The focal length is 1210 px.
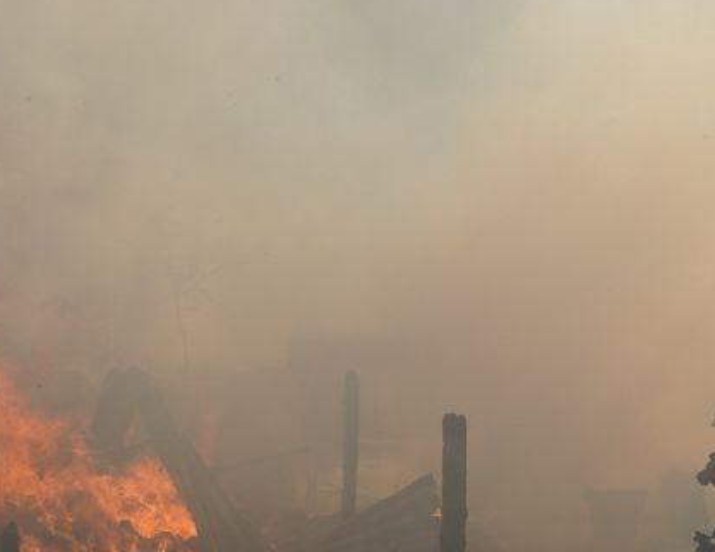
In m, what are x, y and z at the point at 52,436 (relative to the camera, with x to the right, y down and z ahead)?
(-4.04, 2.16, 17.04)

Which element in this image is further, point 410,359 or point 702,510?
point 410,359

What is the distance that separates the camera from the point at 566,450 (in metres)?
27.8

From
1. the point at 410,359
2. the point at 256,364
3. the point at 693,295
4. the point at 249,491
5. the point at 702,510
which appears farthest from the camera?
the point at 256,364

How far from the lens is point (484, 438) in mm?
29624

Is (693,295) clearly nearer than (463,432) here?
No

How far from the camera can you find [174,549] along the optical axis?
1461cm

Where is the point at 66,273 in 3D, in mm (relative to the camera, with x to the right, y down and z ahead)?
(-9342, -68, 41238)

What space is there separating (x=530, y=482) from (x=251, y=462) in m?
9.24

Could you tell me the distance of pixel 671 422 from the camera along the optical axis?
27.5m

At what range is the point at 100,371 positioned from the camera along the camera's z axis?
1219 inches

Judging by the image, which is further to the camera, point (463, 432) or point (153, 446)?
point (153, 446)

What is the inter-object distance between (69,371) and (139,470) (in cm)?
1189

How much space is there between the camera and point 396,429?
33237 mm

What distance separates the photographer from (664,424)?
27.6 m

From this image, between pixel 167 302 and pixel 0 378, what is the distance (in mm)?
33416

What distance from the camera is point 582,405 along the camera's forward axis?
29.0 m

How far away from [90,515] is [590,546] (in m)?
8.42

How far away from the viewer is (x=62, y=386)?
86.7ft

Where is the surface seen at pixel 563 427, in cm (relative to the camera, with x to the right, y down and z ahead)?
(491, 364, 2857)

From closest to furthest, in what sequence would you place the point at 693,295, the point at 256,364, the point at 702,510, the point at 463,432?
the point at 463,432 < the point at 702,510 < the point at 693,295 < the point at 256,364

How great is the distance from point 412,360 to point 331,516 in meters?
16.5

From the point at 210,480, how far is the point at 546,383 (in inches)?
660
